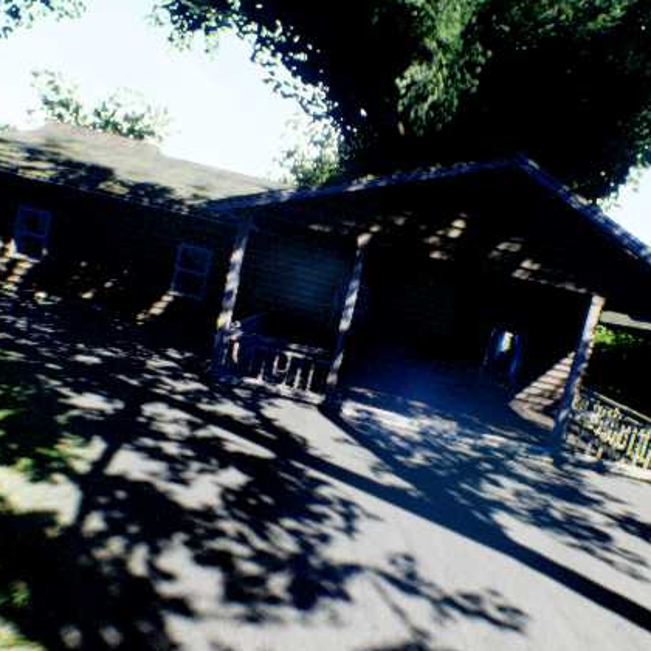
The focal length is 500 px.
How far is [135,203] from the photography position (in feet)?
51.0

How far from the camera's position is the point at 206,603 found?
4026mm

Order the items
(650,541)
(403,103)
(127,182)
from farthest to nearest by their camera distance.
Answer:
(403,103) > (127,182) > (650,541)

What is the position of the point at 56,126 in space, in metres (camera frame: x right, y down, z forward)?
(-26.53, -19.72, 51.51)

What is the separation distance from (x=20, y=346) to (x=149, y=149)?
45.8m

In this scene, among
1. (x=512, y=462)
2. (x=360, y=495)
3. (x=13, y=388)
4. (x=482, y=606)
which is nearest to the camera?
(x=482, y=606)

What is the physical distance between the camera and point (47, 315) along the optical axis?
13.8m

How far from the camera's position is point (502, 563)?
5.60m

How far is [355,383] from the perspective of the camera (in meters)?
13.2

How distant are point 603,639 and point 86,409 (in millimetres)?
7171

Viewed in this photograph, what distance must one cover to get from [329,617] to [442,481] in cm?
410

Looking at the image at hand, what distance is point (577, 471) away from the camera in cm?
990

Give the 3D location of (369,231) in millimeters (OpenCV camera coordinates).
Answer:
(942, -1915, 10213)

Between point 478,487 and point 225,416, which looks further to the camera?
point 225,416

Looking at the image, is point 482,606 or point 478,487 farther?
point 478,487

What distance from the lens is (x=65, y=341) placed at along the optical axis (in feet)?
37.4

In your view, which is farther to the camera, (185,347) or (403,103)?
(403,103)

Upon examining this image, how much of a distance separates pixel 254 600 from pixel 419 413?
7871 millimetres

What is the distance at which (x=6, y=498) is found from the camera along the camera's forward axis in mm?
4949

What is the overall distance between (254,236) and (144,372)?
6.46 meters

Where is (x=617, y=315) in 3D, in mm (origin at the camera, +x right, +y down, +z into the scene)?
(33235, -1074, 54281)

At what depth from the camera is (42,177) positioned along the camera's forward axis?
1435 cm

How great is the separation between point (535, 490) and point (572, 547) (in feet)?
6.31
